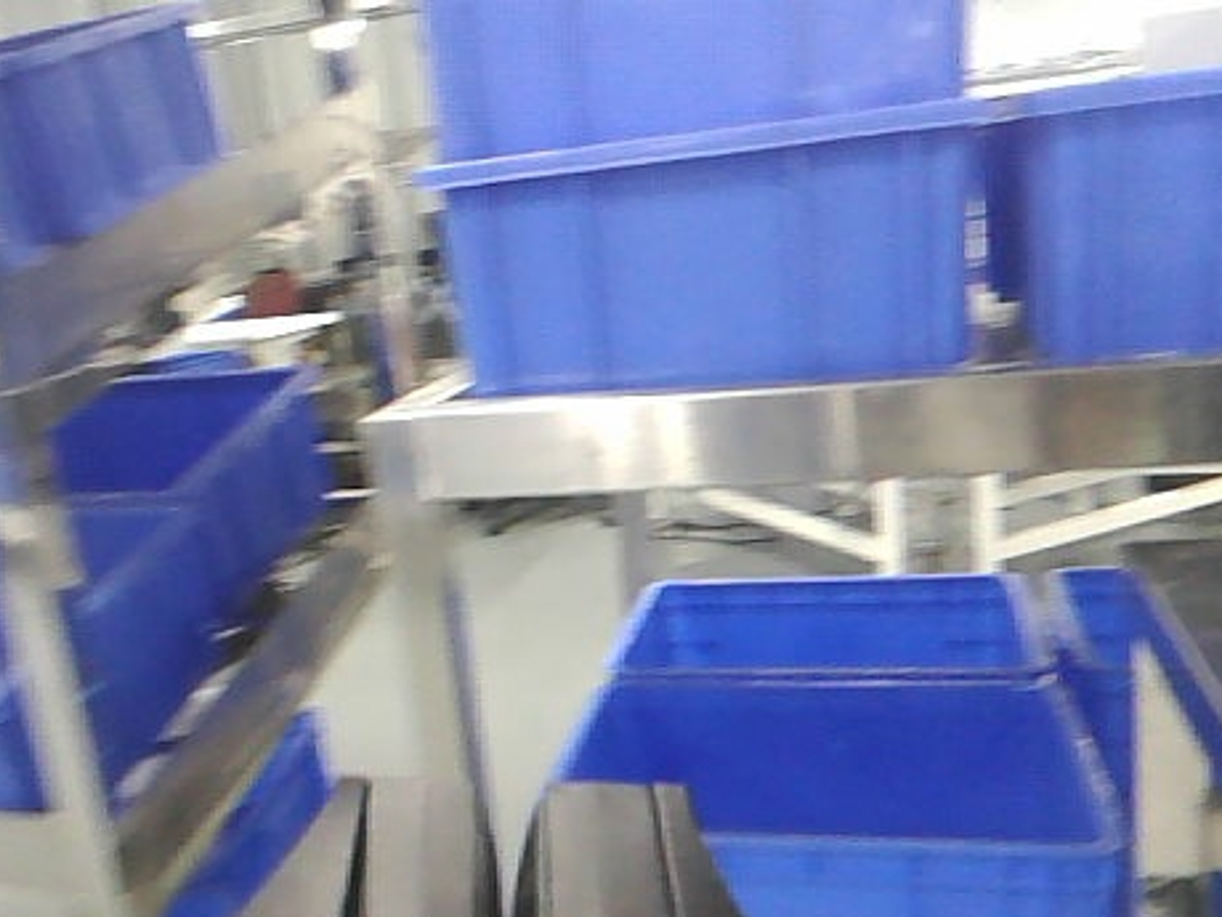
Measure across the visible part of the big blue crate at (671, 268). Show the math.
Physical span ≈ 31.3 cm
Endpoints: (458, 293), (962, 234)
Span in pixels = √((962 - 458)² + (293 - 234)²) = 507 px
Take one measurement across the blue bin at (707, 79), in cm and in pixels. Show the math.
Physical span ≈ 31.2 cm
Endpoints: (434, 79), (962, 79)
Span in pixels = 962 - 434 = 528 px
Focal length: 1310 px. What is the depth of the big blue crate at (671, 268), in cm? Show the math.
Depth = focal length × physical span / span in pixels = 1310 × 31.3 / 507 = 80.9 cm
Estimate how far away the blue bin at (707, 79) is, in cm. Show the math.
Depth = focal length × physical span / span in pixels = 1310 × 31.2 / 528 = 77.4 cm
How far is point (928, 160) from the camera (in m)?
0.78
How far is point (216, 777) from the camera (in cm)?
117.4
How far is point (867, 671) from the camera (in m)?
1.26
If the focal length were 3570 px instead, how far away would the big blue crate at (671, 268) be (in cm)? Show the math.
Depth = focal length × physical span / span in pixels = 3570 × 31.3 / 507 = 220.4 cm
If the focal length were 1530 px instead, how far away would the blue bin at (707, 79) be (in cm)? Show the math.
Depth = focal length × physical span / span in pixels = 1530 × 31.2 / 528 = 90.4 cm
